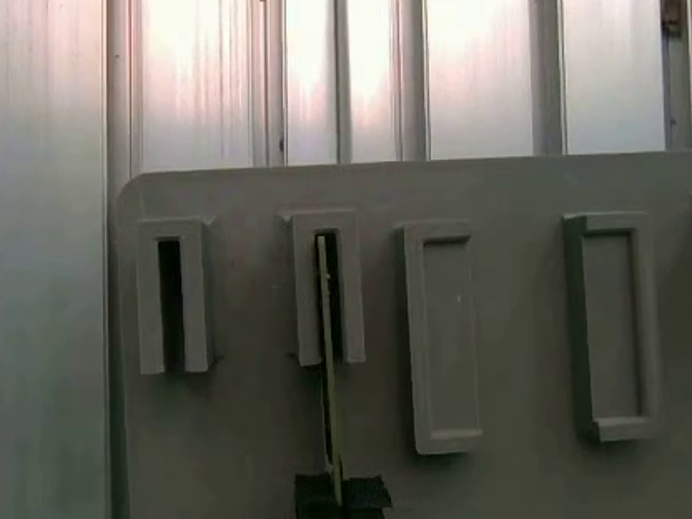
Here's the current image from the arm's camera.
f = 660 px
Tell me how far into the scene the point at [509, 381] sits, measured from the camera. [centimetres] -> 18.0 centimetres
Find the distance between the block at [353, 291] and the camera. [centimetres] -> 15.3 centimetres
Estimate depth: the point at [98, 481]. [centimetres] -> 17.2 centimetres
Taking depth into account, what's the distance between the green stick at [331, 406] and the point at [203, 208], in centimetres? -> 6.0 centimetres
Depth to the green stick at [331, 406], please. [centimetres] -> 15.6 centimetres
